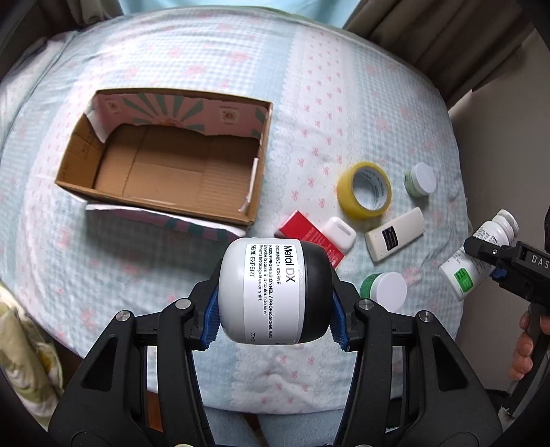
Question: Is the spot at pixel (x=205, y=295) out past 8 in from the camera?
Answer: No.

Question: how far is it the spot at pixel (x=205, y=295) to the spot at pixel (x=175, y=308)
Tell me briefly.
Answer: Close to 0.6 in.

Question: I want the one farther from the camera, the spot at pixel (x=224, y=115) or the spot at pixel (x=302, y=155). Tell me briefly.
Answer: the spot at pixel (x=302, y=155)

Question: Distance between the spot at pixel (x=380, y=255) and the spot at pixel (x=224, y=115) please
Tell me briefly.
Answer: 13.7 in

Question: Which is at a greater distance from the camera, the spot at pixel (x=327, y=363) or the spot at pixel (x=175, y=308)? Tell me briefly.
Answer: The farther one is the spot at pixel (x=327, y=363).

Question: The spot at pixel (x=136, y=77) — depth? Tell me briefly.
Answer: Looks like 13.5 in.

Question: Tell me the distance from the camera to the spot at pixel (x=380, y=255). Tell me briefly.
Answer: About 13.1 in.

